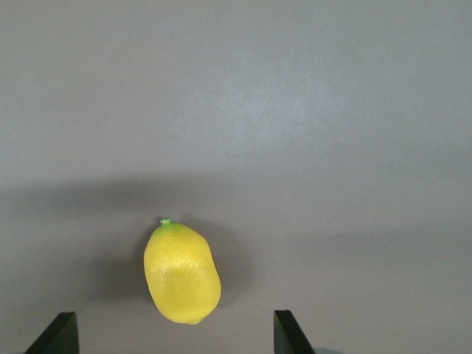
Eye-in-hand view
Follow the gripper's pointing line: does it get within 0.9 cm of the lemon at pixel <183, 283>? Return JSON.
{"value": false}

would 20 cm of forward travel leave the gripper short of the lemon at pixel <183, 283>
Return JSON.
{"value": false}

